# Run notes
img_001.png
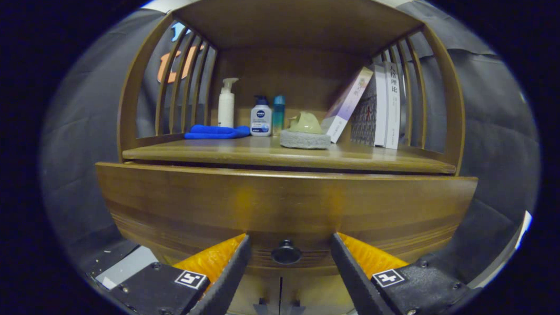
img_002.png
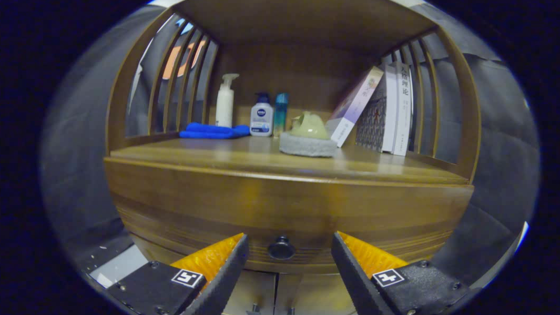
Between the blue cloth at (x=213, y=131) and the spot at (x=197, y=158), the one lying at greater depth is the blue cloth at (x=213, y=131).
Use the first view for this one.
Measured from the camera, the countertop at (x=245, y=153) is 17 cm away.
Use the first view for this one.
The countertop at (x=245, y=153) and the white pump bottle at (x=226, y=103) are 32 cm apart.
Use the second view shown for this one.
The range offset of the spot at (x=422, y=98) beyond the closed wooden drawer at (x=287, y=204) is 10 cm.
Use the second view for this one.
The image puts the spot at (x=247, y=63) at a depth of 43 cm.
